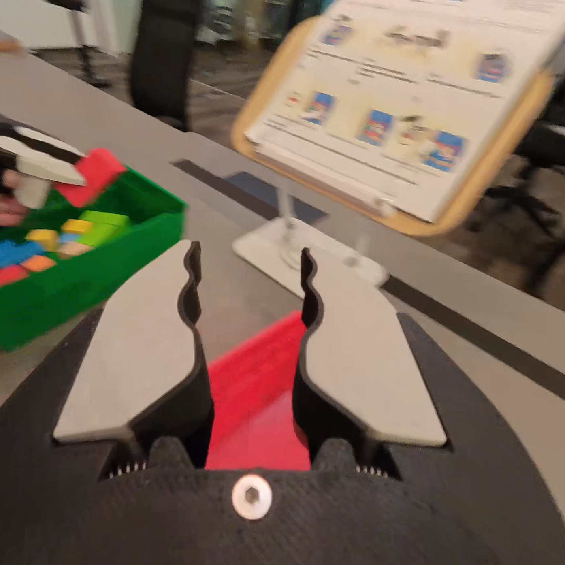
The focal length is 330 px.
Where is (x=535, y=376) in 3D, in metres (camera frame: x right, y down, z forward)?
(0.327, 0.121, 0.470)

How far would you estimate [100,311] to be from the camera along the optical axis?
0.09 metres

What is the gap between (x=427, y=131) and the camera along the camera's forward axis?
0.40 m

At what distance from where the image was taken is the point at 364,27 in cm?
45.2

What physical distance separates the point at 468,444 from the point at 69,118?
1176mm

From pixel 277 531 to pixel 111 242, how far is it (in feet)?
1.32

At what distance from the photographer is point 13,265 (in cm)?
41.3

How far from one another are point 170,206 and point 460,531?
19.57 inches

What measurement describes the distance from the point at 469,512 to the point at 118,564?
5.3 centimetres

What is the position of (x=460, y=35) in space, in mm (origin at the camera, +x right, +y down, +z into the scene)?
(210, -299, 409)

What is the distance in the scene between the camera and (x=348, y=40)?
0.45 metres

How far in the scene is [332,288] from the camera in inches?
4.04

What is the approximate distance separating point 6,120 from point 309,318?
1.347 feet

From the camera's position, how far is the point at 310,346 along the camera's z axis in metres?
0.08

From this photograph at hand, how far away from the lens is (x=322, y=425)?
2.89 inches

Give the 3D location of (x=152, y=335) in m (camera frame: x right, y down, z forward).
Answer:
(-0.033, 0.013, 0.079)

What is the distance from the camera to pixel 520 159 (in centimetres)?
326.6

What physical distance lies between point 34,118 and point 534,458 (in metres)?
1.27
